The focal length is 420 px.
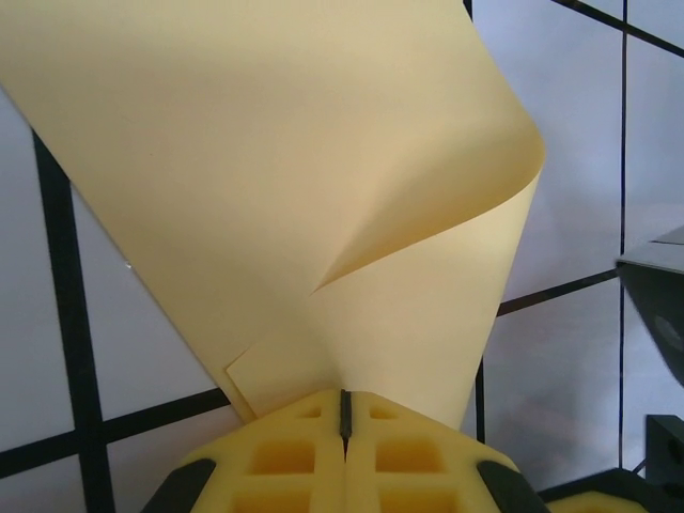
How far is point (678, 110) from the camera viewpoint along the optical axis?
209mm

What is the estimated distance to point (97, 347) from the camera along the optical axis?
0.068 metres

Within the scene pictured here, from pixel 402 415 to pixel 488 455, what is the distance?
18mm

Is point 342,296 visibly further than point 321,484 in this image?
Yes

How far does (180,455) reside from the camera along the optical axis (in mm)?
77

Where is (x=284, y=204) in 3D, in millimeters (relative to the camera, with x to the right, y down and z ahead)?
(-11, -11, 86)

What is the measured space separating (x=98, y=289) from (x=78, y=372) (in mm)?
14

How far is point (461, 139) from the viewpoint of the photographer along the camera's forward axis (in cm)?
11.6

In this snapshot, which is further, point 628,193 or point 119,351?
point 628,193

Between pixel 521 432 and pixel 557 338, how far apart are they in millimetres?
36

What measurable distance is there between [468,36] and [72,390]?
12.3 centimetres

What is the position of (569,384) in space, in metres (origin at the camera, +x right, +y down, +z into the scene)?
(0.087, 0.048, 0.159)

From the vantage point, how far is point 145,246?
0.235ft

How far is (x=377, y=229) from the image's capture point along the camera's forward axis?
101 mm

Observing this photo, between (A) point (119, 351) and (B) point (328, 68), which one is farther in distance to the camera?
(B) point (328, 68)

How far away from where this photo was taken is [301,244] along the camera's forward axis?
89 mm

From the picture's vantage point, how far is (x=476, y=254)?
0.403ft

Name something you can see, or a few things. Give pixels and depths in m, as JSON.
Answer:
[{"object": "sheet", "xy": [321, 172], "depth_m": 0.091}]
